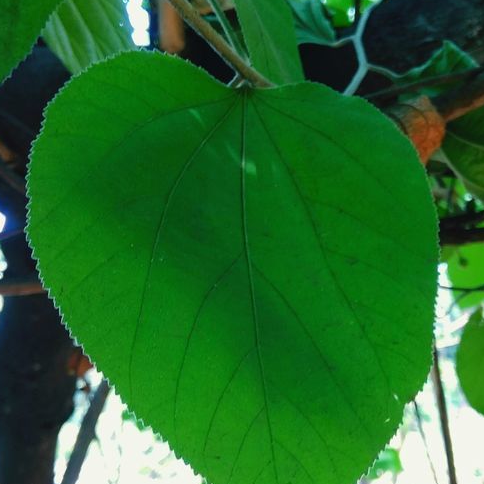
How wide is the green leaf @ column 240, row 271, so I know how far to open the claw?
[a] 13.2 cm
[b] 27.5 cm
=> [a]
So how far away from us is the green leaf @ column 240, row 271 in this picture?
[a] 47.0 cm
[b] 32.0 cm
=> [a]
